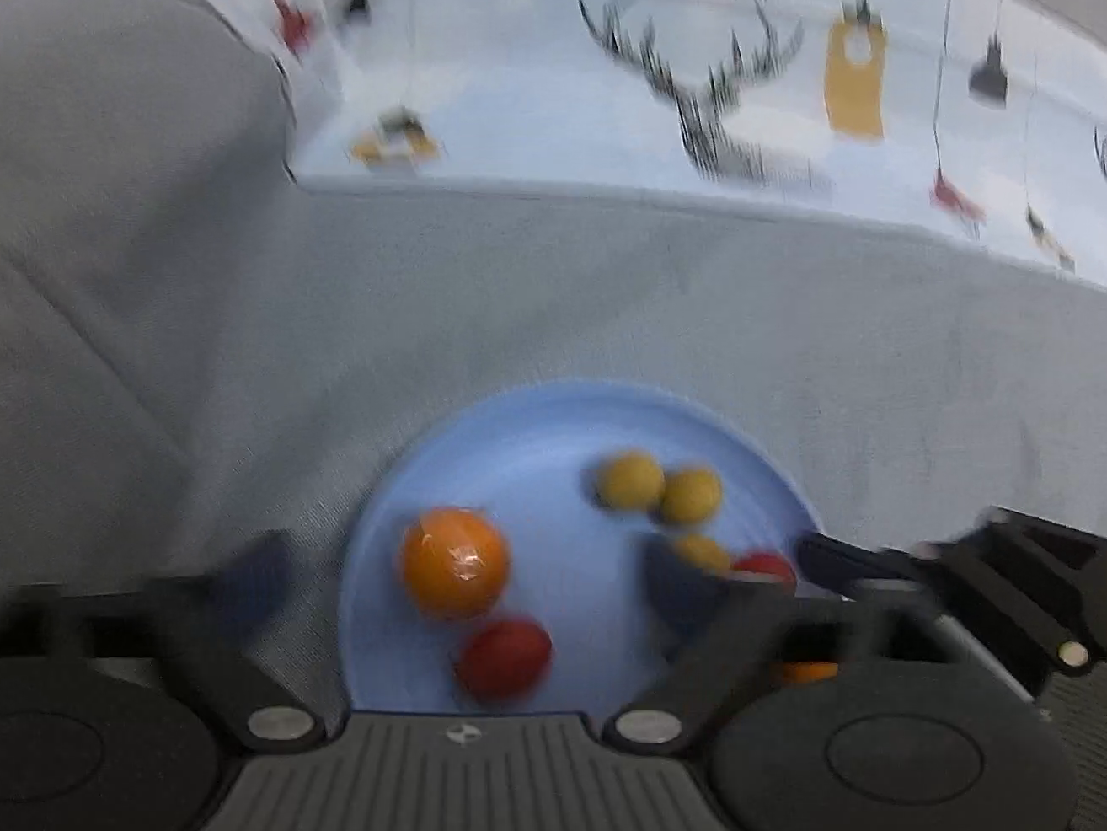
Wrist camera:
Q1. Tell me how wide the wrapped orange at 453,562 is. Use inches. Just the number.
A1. 1.4

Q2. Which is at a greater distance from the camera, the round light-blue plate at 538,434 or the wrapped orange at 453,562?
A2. round light-blue plate

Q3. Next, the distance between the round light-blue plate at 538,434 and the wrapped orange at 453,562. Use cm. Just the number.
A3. 8.2

